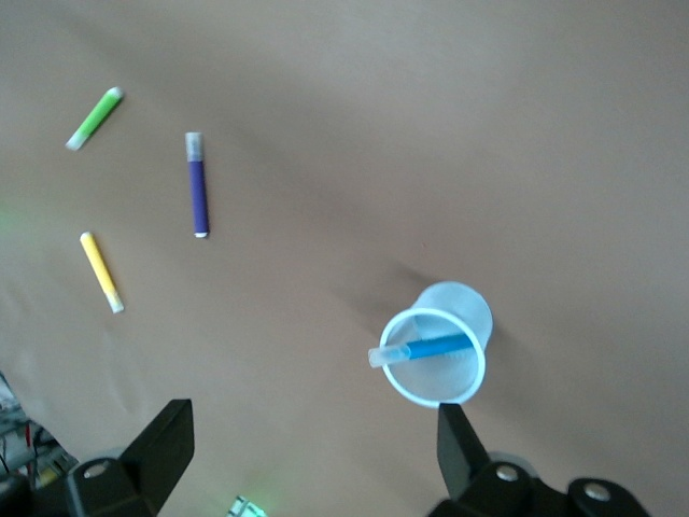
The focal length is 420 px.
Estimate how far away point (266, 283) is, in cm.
52.7
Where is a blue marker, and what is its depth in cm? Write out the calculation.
Position in the image: (195, 139)
Opposite edges: (193, 132), (201, 237)
Span in pixels = sqrt((201 - 193)^2 + (237 - 132)^2) = 105 px
Physical span: about 13.2 cm
Depth = focal length * physical span / span in pixels = 420 * 13.2 / 105 = 52.8 cm
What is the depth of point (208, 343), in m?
0.59
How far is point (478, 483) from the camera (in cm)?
10.1
